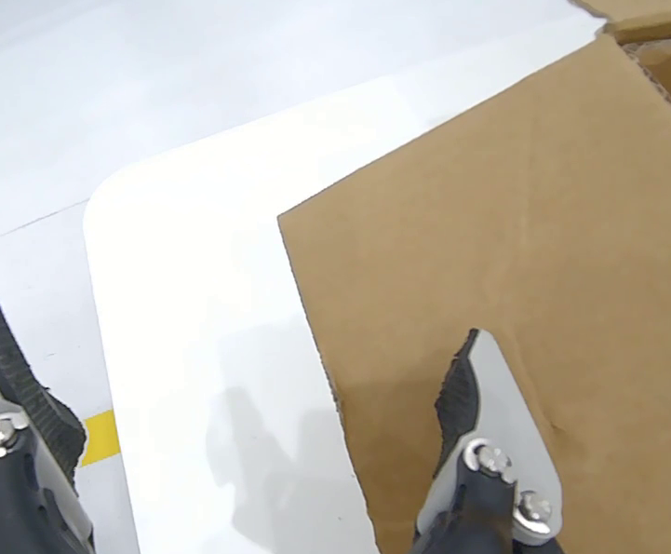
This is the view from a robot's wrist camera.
Okay, point (273, 359) versus point (231, 125): which one's closer to the camera?
1: point (231, 125)
2: point (273, 359)
2
Compute the depth of point (99, 452) in camera coordinates.
1: 563 millimeters
2: 791 millimeters
2
please estimate depth for point (34, 345)
1: 908 millimeters
2: 2160 millimeters
3: 1401 millimeters
4: 589 millimeters
1
Measured from the camera, is point (270, 5) farther than point (181, 385)?
1: No
2: Yes
2
What depth would a depth sensor at the camera report for point (251, 276)?
1: 296 millimeters
2: 632 millimeters
1
How far apart are point (181, 385) and point (99, 452) in real space, point to point?
1: 328 millimeters
2: 706 millimeters
2
